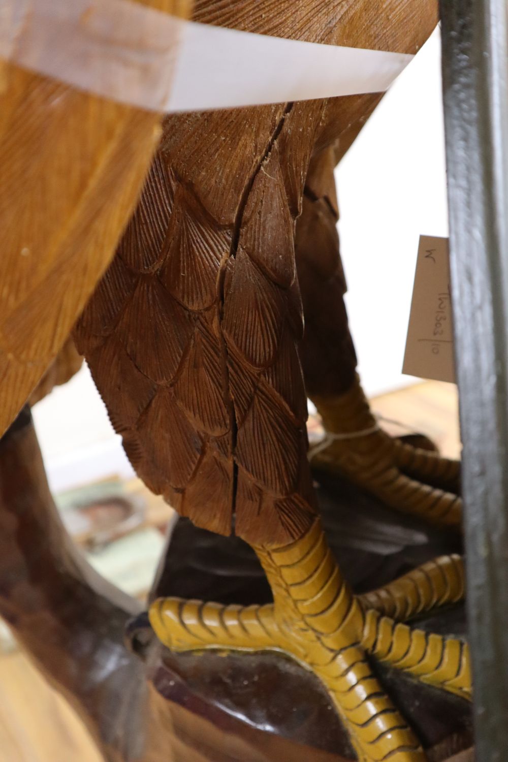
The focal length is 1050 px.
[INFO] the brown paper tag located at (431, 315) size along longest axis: 3.3 inches
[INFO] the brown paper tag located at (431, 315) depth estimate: 24.9 inches
